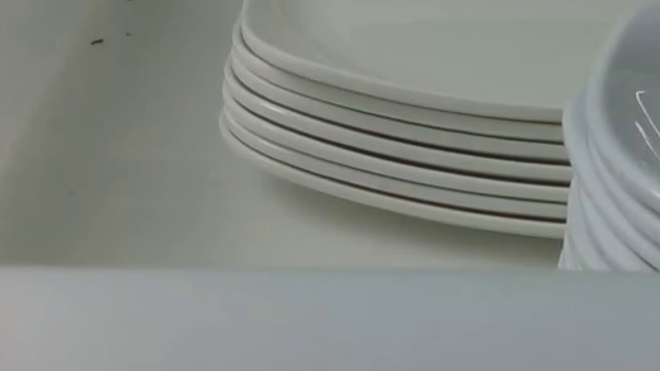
the point at (x=406, y=32) distance from lens:
44 cm
depth at the point at (x=517, y=60):
42 cm
camera depth of the point at (x=293, y=209):
41 cm
the point at (x=177, y=192) z distance from camera:
42 cm
farther target (the point at (x=470, y=0), the point at (x=350, y=139)):
the point at (x=470, y=0)
